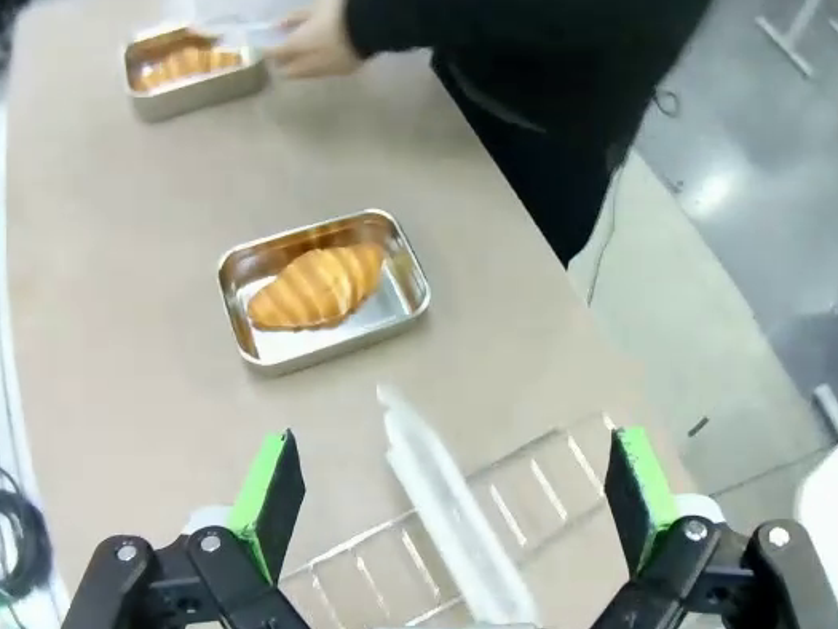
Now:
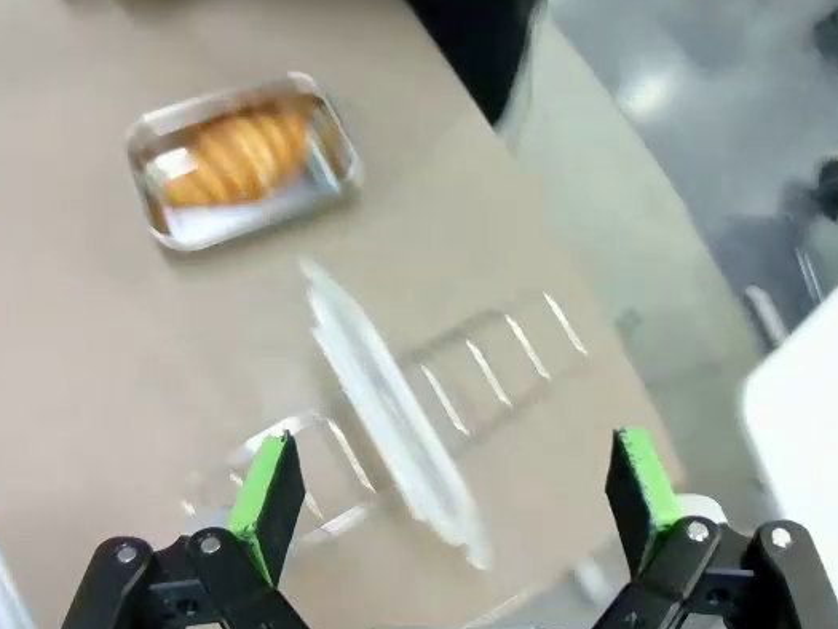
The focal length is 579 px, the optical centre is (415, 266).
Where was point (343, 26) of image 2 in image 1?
[417, 157]
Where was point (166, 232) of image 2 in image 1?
[253, 352]
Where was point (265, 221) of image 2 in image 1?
[344, 343]
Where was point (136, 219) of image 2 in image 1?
[226, 339]
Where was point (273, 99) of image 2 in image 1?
[353, 232]
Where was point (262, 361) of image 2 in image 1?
[339, 475]
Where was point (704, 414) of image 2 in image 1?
[769, 514]
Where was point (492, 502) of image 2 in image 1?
[549, 607]
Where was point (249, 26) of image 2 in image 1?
[329, 157]
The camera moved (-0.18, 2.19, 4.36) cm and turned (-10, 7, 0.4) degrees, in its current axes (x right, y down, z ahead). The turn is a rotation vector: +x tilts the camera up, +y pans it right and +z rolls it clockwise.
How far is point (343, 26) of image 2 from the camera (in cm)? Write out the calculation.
In image 1: (417, 157)
Lens distortion: too large to triangulate
Estimated depth ≈ 61.5 cm
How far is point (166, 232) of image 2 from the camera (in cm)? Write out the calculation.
In image 1: (253, 352)
Lens distortion: too large to triangulate
Estimated depth ≈ 47.9 cm
